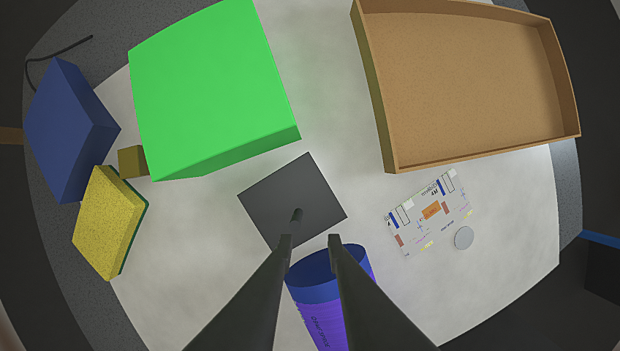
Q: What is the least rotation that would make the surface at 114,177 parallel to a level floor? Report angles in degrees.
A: 90 degrees
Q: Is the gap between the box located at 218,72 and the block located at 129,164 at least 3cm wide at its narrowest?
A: yep
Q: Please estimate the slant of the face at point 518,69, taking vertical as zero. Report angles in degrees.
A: 90 degrees
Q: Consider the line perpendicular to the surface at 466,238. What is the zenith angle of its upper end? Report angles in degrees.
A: 0 degrees
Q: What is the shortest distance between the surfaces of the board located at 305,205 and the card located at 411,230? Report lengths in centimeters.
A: 4cm
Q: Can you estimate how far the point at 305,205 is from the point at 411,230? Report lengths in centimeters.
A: 10cm
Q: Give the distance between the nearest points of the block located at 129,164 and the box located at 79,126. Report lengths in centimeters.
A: 3cm
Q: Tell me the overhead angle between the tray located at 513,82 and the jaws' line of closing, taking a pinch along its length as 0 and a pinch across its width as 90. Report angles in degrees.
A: 10 degrees
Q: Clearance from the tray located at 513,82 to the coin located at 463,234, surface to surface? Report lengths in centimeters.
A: 7cm
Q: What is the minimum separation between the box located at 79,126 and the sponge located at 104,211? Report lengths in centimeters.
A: 1cm
